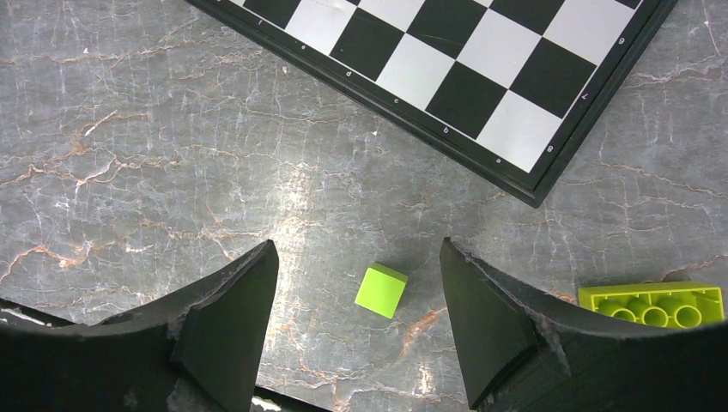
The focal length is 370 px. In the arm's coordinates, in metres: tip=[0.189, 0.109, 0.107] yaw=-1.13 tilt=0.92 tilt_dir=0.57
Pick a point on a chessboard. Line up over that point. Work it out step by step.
Chessboard: pixel (494, 75)
Going straight down, the gripper lands at: (386, 235)
Gap right in the image: about 0.066 m
Gap up in the image: about 0.096 m
Image right, in the arm's axes = (cos(yaw), sin(yaw)) = (cos(-1.13), sin(-1.13)) = (0.427, -0.904)
Image up, in the arm's axes = (-sin(yaw), cos(yaw)) = (0.904, 0.427)
Move = gap right * image right + gap up * image up = 0.066 * (0.427, -0.904) + 0.096 * (0.904, 0.427) = (0.115, -0.019) m
Goal = tip + move = (0.189, 0.109) + (0.115, -0.019) = (0.304, 0.090) m
Length of the move = sqrt(0.115^2 + (-0.019)^2) = 0.117 m
Already lined up (within 0.02 m)? 0.117 >= 0.02, so no
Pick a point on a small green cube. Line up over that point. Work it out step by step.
Small green cube: pixel (383, 285)
Going straight down, the gripper lands at: (386, 235)
Gap right in the image: about 0.000 m
Gap up in the image: about -0.029 m
Image right, in the arm's axes = (cos(yaw), sin(yaw)) = (cos(-1.13), sin(-1.13)) = (0.427, -0.904)
Image up, in the arm's axes = (-sin(yaw), cos(yaw)) = (0.904, 0.427)
Move = gap right * image right + gap up * image up = 0.000 * (0.427, -0.904) + (-0.029) * (0.904, 0.427) = (-0.026, -0.012) m
Goal = tip + move = (0.189, 0.109) + (-0.026, -0.012) = (0.163, 0.097) m
Length of the move = sqrt((-0.026)^2 + (-0.012)^2) = 0.029 m
Already lined up (within 0.02 m)? 0.029 >= 0.02, so no
